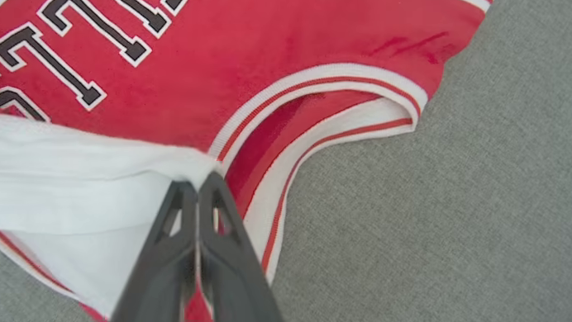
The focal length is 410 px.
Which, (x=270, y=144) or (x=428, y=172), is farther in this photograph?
(x=428, y=172)

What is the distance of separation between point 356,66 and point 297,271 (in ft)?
0.346

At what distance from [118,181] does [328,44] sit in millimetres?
136

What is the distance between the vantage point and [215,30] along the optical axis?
205 millimetres

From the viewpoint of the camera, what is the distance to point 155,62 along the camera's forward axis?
19.8 centimetres

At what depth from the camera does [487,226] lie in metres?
0.228

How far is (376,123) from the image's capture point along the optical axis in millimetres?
214

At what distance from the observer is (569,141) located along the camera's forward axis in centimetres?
24.6

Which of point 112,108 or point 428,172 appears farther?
point 428,172

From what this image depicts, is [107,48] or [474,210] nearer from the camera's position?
[107,48]

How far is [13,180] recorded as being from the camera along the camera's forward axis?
11.7 centimetres

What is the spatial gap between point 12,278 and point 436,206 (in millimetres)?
218

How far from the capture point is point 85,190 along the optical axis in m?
0.120

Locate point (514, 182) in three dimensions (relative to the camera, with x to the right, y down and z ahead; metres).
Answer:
(0.117, 0.010, 0.235)

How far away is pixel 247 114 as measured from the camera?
0.201 m

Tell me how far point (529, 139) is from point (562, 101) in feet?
0.105

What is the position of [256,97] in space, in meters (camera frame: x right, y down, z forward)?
(-0.015, -0.032, 0.204)

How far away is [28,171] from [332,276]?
14.8 cm

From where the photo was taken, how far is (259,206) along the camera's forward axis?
0.618 ft

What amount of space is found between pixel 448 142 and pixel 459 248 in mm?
54

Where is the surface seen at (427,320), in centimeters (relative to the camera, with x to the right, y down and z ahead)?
(6.8, 7.8, 21.8)
